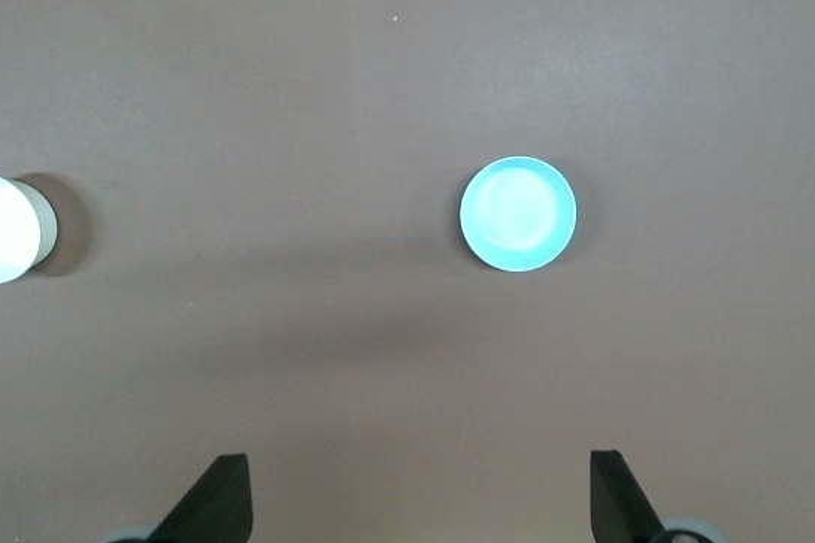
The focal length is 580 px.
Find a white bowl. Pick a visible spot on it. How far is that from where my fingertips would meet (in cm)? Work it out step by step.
Where the fingertips would meet: at (421, 461), depth ≈ 16.4 cm
White bowl: at (3, 227), depth ≈ 59.6 cm
Forward = object depth - fingertip depth = 59.6 - 16.4 = 43.2 cm
Right of the fingertips ≈ -46.4 cm
Down from the fingertips ≈ -8.5 cm
Total distance = √(forward² + right² + down²) = √(43.2² + (-46.4)² + (-8.5)²) = 64.0 cm
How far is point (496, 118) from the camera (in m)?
0.621
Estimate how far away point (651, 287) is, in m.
0.649
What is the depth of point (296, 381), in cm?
68.3
